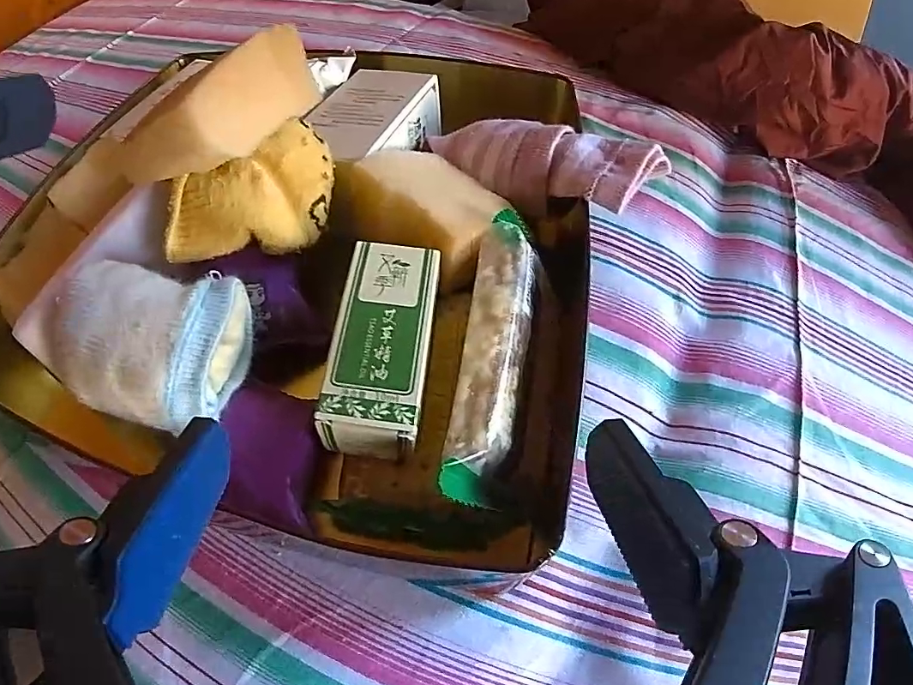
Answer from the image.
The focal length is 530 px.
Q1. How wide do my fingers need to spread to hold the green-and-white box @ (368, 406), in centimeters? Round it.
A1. The green-and-white box @ (368, 406): about 3 cm.

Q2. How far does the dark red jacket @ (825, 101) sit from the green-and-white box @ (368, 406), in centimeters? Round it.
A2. Around 37 cm.

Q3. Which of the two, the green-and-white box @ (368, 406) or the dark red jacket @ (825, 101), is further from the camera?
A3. the dark red jacket

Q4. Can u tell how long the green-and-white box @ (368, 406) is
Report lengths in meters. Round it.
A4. Maybe 0.07 m.

